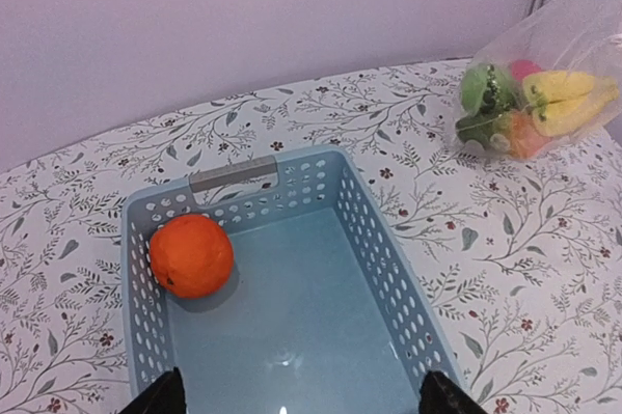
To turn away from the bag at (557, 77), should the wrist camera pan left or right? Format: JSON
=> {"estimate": "left"}
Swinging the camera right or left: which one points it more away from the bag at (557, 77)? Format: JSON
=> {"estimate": "left"}
